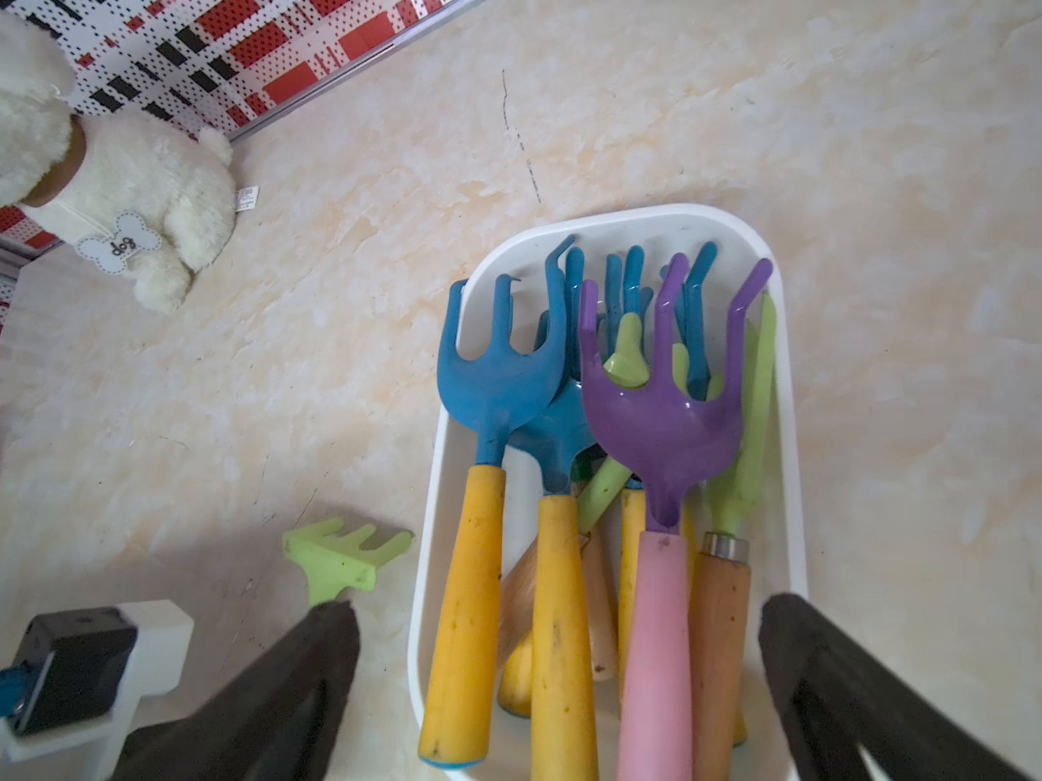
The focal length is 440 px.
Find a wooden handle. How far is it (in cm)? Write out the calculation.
Position in the image: (452, 733)
Edge pixels: (441, 613), (498, 621)
Apparent size = √((498 - 441)² + (621 - 613)²) = 58 px
True size ≈ 2.2 cm
Distance = focal length × true size / apparent size = 440 × 2.2 / 58 = 16.7 cm
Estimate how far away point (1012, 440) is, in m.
0.201
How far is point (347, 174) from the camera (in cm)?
42.7
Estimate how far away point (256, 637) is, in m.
0.310
